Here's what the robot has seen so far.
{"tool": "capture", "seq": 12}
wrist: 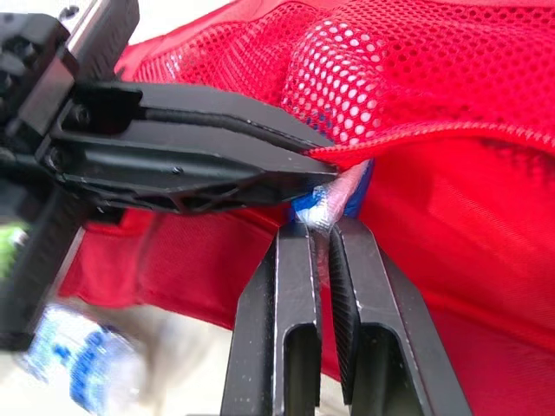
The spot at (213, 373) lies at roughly 15.3 centimeters from the camera.
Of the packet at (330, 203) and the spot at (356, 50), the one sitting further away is the spot at (356, 50).
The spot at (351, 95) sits 10.7 centimeters from the camera.
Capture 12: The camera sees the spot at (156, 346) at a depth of 16.6 centimeters.
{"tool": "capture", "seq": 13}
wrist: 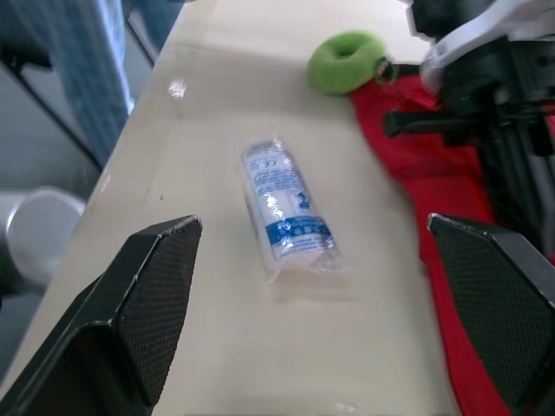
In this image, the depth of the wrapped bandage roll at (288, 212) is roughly 18.7 centimeters.
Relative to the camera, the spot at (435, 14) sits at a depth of 19.9 centimeters.
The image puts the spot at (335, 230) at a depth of 19.2 centimeters.
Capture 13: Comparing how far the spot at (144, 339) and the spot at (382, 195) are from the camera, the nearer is the spot at (144, 339).
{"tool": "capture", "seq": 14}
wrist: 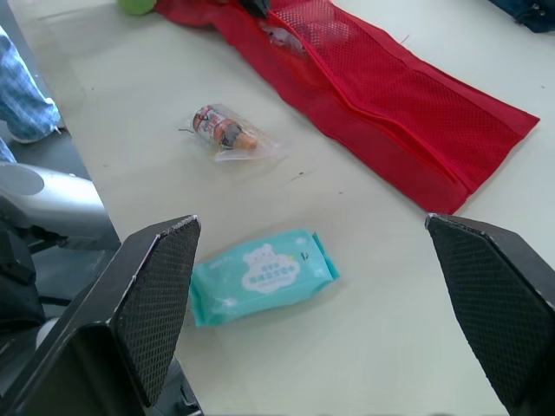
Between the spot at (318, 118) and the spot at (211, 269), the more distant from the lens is the spot at (318, 118).
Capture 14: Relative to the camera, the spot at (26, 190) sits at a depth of 42.5 centimeters.
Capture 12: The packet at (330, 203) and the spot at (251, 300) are 3.5 centimeters apart.
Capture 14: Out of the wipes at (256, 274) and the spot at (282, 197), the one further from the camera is the spot at (282, 197).
